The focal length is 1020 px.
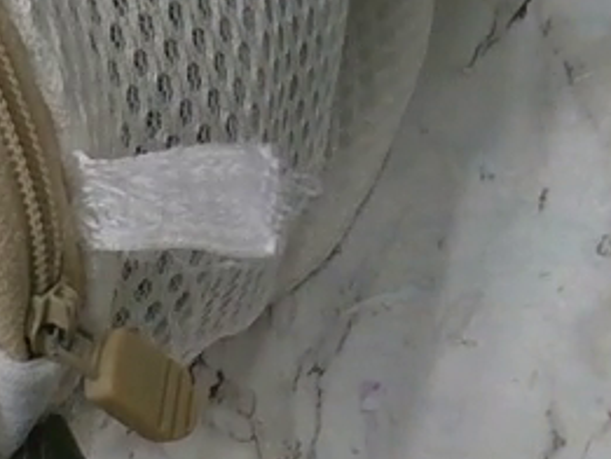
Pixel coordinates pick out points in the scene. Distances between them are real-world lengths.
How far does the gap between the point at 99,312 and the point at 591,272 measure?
0.410 feet

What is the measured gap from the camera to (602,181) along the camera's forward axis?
0.220 m

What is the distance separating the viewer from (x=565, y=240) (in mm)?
220

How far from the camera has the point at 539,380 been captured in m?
0.218

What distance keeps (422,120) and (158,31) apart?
11.0cm

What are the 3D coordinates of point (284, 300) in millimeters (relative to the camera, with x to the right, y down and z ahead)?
(-5, 16, 236)

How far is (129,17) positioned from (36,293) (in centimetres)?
3.7

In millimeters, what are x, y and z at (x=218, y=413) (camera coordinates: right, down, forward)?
(-20, 43, 237)

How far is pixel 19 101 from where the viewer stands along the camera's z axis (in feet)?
0.369

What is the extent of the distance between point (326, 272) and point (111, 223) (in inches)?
4.63

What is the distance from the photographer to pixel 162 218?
0.411 ft

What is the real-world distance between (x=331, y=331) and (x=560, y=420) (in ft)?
0.160

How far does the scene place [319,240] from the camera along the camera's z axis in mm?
222

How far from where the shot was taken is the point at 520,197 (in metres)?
0.224

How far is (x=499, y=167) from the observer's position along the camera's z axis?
0.741 feet

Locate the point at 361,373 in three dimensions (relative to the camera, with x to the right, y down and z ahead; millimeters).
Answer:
(11, 31, 228)

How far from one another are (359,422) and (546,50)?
0.280ft

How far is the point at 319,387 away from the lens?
0.758ft
